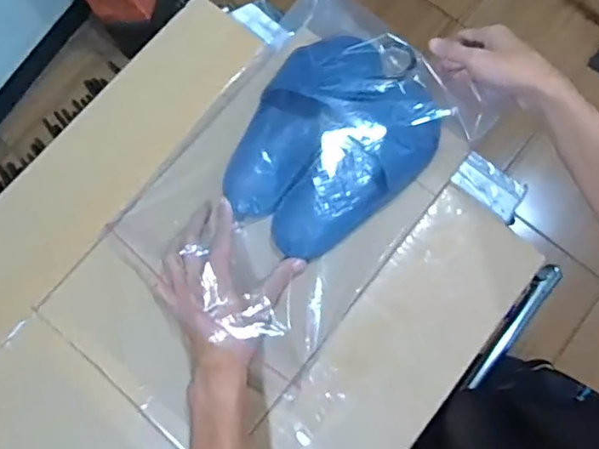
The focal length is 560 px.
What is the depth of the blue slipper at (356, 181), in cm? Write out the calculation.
Edges: (273, 244), (435, 101)
Physical size across the line of sight ~ 22.8 cm
Apparent size = sqrt((435 - 273)**2 + (244 - 101)**2) = 216 px
Distance = focal length * physical size / apparent size = 560 * 22.8 / 216 = 59.1 cm
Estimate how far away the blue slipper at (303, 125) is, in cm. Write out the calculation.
Edges: (370, 44), (234, 213)
Physical size across the line of sight ~ 23.5 cm
Apparent size = sqrt((370 - 234)**2 + (213 - 44)**2) = 217 px
Distance = focal length * physical size / apparent size = 560 * 23.5 / 217 = 60.6 cm
